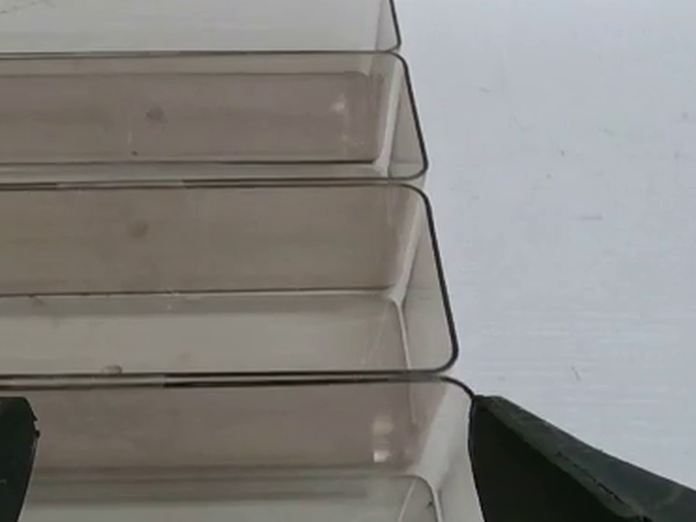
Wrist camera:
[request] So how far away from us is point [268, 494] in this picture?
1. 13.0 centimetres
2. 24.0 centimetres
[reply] 2
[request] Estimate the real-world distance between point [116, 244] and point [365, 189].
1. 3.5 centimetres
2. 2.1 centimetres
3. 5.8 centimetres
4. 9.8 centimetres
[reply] 4
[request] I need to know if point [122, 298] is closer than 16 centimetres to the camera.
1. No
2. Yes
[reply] 1
